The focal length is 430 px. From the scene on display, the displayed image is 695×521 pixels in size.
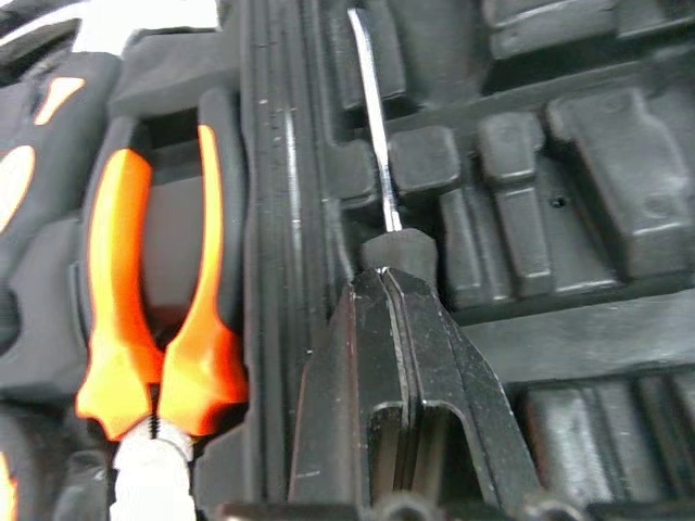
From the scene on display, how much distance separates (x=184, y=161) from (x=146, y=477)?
3.80 inches

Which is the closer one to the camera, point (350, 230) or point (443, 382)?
point (443, 382)

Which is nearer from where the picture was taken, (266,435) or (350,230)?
(266,435)

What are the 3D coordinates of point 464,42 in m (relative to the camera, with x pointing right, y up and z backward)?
(0.038, 0.068, -0.135)

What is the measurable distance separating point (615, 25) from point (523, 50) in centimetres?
2.6

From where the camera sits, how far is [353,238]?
0.378 feet

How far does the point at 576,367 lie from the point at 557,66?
0.290ft

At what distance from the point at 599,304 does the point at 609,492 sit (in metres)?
0.042

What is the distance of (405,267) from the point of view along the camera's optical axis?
0.342 feet

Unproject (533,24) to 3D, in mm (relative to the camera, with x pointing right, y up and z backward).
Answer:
(55, 68, -123)

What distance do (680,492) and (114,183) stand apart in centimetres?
16.1

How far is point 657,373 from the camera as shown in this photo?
0.093m

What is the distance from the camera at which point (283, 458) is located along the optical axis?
9.2 cm

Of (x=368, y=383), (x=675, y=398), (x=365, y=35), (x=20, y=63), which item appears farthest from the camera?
(x=20, y=63)

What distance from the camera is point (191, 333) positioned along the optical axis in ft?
0.350

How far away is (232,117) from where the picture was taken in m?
0.131

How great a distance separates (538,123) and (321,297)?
7.2 cm

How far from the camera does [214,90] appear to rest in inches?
5.38

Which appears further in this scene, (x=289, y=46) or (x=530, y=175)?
(x=289, y=46)

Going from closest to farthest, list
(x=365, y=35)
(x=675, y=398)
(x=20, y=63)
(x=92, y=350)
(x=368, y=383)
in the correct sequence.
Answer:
(x=368, y=383)
(x=675, y=398)
(x=92, y=350)
(x=365, y=35)
(x=20, y=63)

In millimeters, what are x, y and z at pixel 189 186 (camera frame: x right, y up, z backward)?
(-48, 23, -133)

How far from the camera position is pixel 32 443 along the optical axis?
11.0 centimetres

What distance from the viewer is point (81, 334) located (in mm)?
116
